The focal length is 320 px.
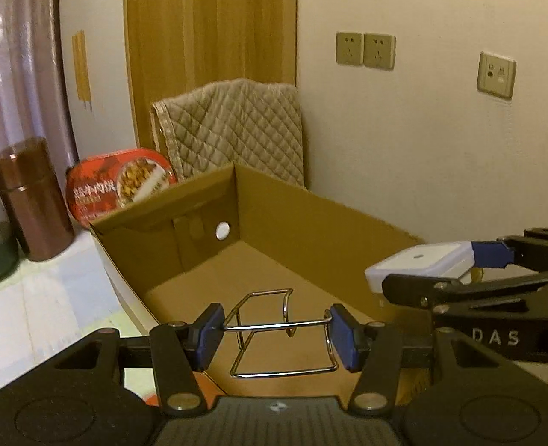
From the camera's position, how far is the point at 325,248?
36.2 centimetres

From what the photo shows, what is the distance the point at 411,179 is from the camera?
0.753 meters

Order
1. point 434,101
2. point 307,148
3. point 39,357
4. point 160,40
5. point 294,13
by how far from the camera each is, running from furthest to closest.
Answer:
point 307,148, point 294,13, point 434,101, point 160,40, point 39,357

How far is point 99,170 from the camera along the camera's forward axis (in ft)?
1.578

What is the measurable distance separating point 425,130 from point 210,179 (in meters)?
0.543

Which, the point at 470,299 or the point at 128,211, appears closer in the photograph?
the point at 470,299

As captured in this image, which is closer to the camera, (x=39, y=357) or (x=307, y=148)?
(x=39, y=357)

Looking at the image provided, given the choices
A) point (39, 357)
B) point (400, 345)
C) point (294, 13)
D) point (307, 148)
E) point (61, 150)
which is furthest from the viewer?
point (61, 150)

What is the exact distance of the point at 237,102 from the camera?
2.262 ft

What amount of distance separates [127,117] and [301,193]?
469mm

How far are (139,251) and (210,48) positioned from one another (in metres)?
0.509

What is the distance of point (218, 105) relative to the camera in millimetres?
657

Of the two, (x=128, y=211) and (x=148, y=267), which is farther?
(x=148, y=267)

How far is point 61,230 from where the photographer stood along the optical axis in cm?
45.1

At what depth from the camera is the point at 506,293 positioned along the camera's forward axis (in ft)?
0.352

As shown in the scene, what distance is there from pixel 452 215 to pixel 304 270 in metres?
0.506

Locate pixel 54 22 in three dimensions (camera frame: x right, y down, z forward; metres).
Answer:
(-0.858, -0.786, 0.832)

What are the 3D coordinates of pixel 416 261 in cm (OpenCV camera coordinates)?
(8.6, 2.3, 18.0)

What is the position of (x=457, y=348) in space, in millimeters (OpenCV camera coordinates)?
(55, 38, 80)

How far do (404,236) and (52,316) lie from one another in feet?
1.422

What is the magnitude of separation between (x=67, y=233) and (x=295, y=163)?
59.7cm

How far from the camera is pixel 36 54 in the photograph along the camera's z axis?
871 mm

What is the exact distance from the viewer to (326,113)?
0.852 meters
